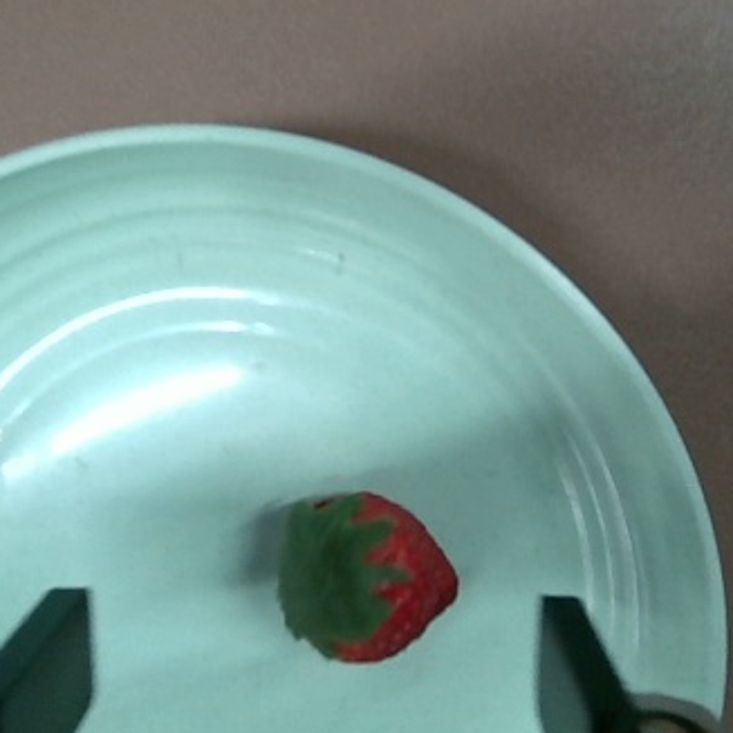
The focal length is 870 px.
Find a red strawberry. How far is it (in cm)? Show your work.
Pixel: (366, 579)
Endpoints: (281, 578), (456, 578)
Apparent size = 456 - 281 = 175 px
Actual size ~ 3.4 cm
Distance = focal length * actual size / apparent size = 870 * 3.4 / 175 = 16.9 cm
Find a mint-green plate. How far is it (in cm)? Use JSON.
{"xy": [126, 339], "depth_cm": 17.9}
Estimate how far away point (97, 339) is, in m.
0.18
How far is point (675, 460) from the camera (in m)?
0.16
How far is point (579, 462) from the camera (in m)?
0.17
